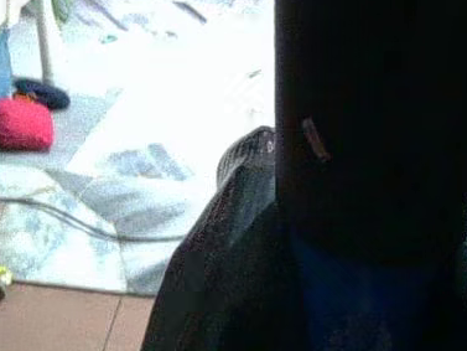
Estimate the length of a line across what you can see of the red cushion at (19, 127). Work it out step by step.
Real size ≈ 12.3 cm
Edges: (19, 99), (19, 149)
Apparent size = 149 − 99 = 50 px
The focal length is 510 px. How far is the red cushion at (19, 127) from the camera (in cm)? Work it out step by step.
Distance from the camera = focal length × real size ÷ apparent size = 510 × 12.3 ÷ 50 = 125.5 cm
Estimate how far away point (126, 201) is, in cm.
115.1
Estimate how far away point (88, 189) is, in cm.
116.4
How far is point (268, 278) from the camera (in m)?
0.06
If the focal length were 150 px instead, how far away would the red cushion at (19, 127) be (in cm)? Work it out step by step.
Distance from the camera = focal length × real size ÷ apparent size = 150 × 12.3 ÷ 50 = 36.9 cm
